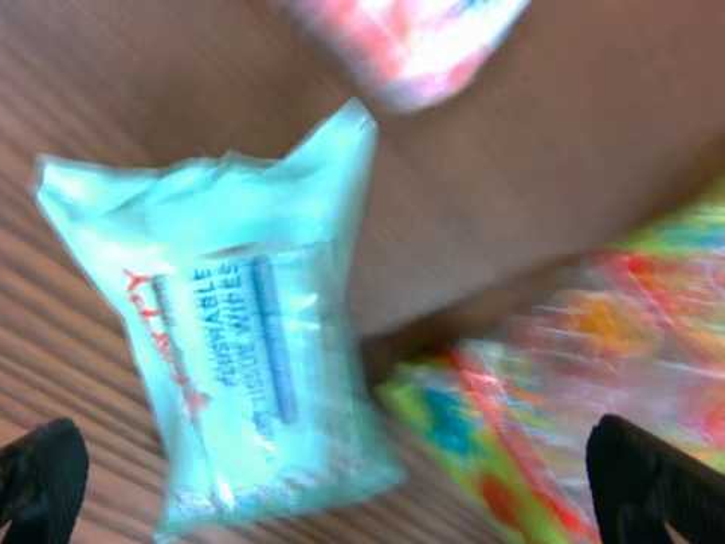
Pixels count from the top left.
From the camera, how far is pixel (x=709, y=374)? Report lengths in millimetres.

193

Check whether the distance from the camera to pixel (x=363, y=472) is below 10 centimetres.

No

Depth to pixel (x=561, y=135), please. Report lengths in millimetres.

176

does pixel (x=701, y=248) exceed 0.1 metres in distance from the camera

Yes

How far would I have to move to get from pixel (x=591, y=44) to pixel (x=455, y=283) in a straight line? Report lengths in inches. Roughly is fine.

4

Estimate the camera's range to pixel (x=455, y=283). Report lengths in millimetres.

186

